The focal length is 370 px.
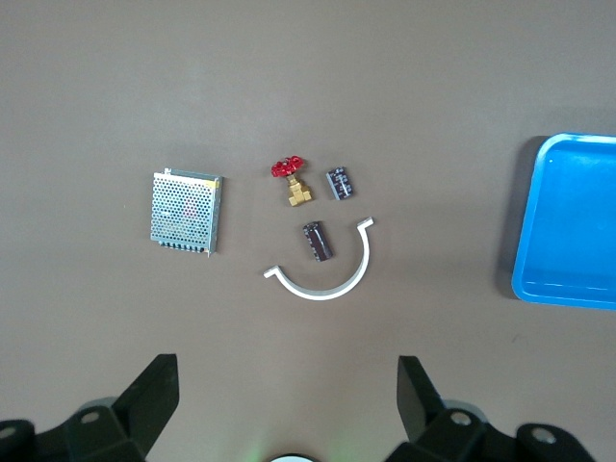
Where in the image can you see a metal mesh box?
(186, 211)

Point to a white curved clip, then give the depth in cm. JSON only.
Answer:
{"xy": [322, 295], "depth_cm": 62.4}

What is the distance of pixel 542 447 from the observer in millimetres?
91

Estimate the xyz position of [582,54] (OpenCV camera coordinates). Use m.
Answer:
(0.400, -0.266, 0.545)

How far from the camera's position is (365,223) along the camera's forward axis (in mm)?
587

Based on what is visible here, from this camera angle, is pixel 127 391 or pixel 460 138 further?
pixel 460 138

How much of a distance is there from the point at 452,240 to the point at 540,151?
0.593ft

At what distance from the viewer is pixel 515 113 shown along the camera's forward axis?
56.6cm

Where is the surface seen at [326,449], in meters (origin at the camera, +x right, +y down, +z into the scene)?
(0.030, 0.406, 0.704)

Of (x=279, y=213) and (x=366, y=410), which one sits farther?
(x=366, y=410)

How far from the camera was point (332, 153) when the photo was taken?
595 millimetres

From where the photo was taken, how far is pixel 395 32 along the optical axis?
0.554 meters

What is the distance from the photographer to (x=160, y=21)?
570 mm

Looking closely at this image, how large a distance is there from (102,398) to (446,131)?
77.8cm

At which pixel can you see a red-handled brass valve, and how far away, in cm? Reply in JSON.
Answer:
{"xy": [292, 180], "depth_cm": 57.9}

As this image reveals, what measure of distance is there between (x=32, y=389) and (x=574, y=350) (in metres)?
1.001

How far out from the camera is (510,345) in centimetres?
64.2

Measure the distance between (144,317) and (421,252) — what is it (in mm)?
500

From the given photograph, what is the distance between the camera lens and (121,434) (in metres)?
0.094

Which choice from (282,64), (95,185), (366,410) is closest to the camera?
(282,64)
